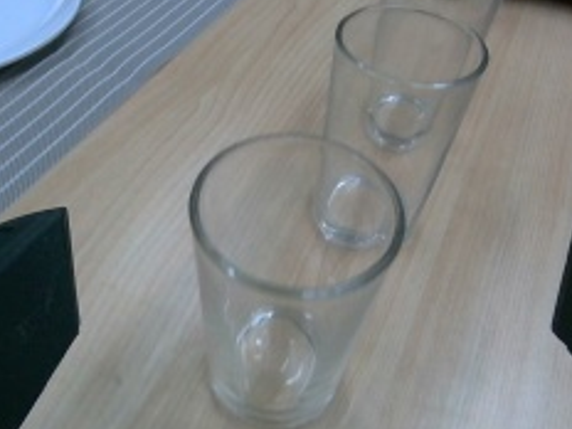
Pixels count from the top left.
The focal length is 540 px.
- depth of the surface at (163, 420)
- It's 8.7 inches away.
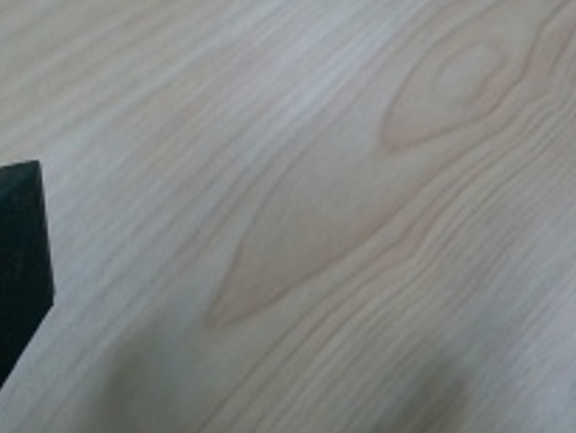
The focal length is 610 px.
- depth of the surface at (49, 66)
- It's 5.6 inches away.
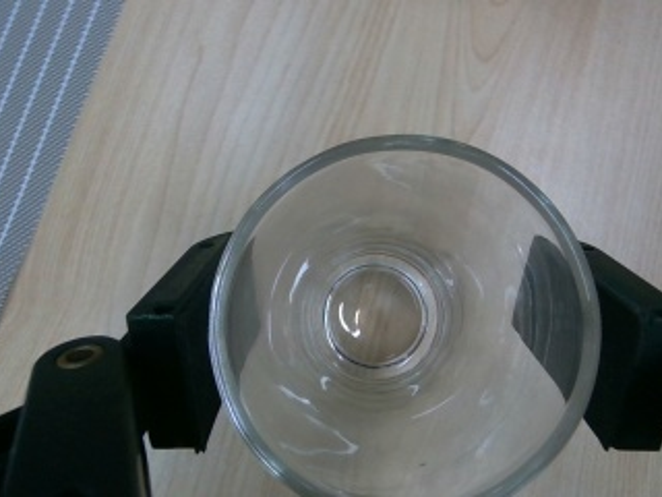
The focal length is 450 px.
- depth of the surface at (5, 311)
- It's 8.0 inches away.
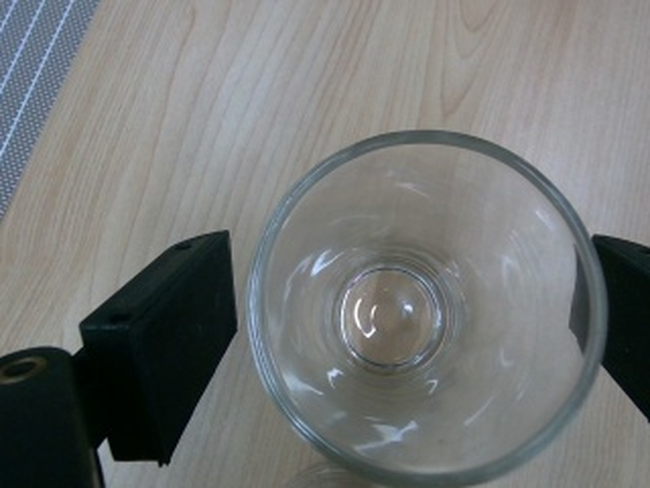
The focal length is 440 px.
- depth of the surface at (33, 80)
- It's 8.4 inches away.
